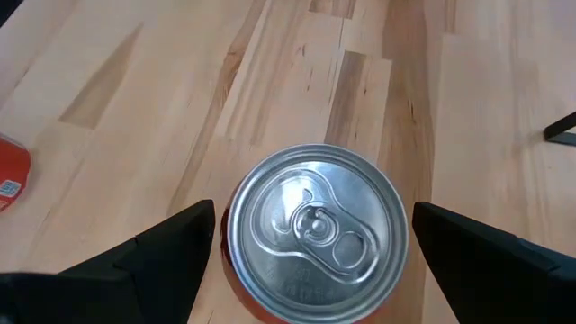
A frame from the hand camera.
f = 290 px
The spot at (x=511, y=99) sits 25.4 centimetres from the camera.
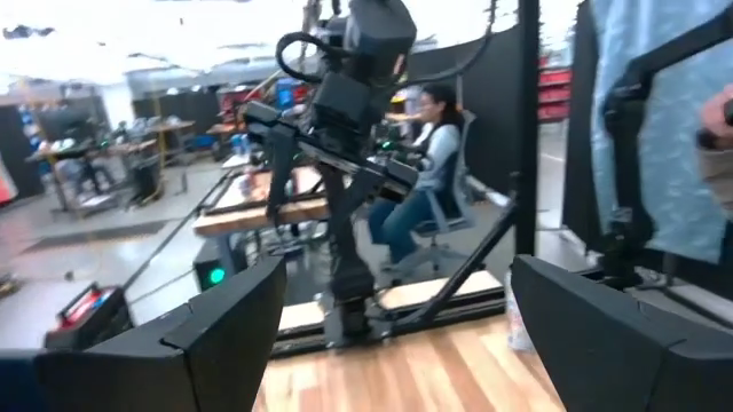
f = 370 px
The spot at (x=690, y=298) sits 211.7 centimetres from the camera.
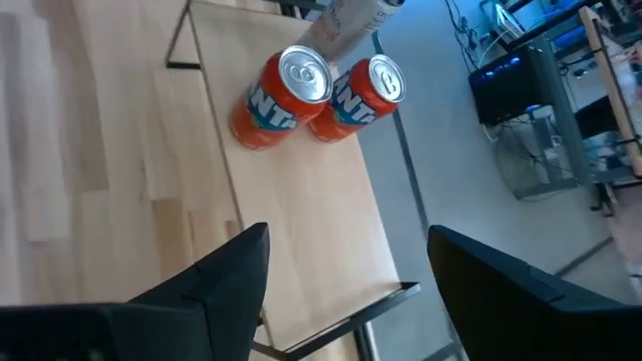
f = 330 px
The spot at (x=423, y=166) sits 216.3 centimetres from the camera.
